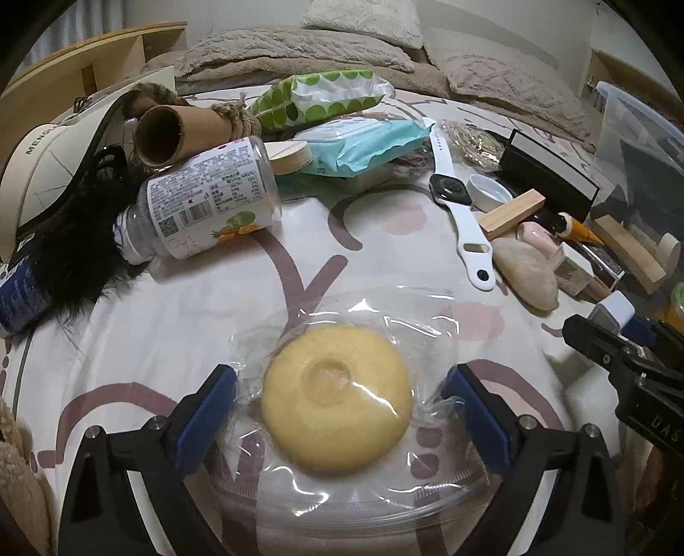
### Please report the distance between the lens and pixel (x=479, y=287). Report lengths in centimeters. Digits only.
15.5

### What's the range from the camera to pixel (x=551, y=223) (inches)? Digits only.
7.0

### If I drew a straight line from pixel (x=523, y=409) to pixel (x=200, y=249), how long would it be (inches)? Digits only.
8.5

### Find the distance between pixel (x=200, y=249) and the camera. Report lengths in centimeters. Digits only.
15.4

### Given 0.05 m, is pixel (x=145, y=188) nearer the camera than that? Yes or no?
No.

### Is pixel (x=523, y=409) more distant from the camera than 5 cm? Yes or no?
Yes.

